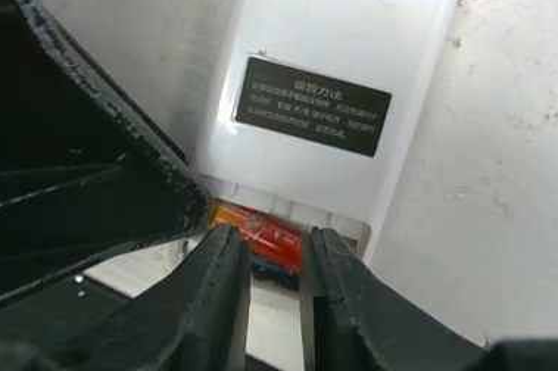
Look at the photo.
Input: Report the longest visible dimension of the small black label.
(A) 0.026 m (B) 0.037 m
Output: (B) 0.037 m
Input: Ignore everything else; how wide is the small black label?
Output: 0.017 m
